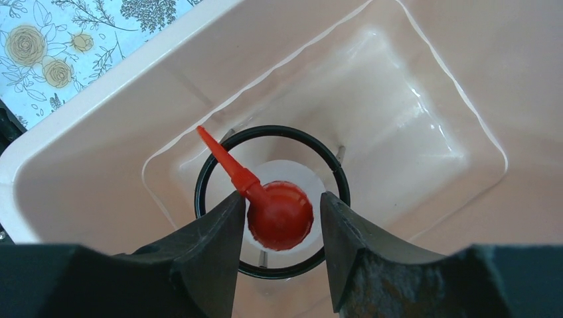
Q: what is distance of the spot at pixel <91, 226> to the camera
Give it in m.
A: 0.17 m.
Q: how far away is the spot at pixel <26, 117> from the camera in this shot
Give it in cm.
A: 28 cm.
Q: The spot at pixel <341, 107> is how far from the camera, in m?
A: 0.27 m.
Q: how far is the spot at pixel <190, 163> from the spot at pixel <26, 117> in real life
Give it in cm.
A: 17 cm.
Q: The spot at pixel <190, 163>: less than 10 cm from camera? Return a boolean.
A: False
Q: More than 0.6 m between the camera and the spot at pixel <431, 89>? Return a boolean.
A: False
